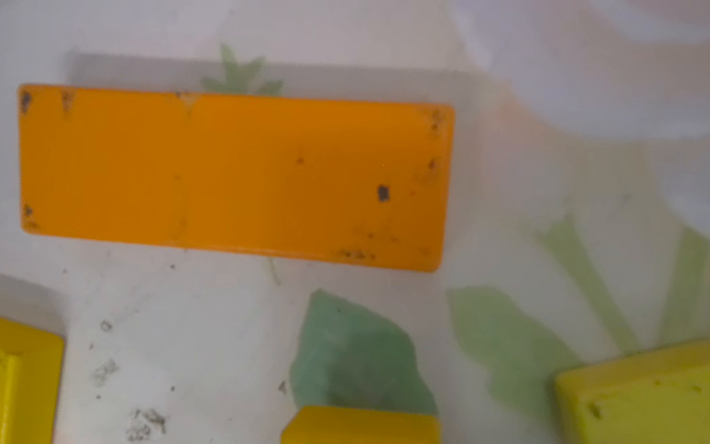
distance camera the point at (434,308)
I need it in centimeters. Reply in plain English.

About 9.9cm.

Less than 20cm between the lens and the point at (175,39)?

yes

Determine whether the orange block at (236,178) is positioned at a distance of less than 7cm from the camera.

no

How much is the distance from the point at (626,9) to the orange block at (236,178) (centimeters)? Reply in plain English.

~8.1cm

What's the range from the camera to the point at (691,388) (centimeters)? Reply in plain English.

I'd say 7.9cm.

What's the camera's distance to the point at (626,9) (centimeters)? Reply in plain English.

Its depth is about 9.4cm.

